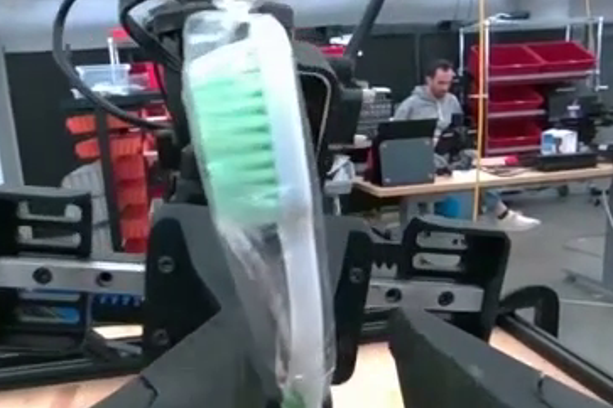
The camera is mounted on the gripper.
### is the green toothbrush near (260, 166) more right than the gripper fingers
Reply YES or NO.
NO

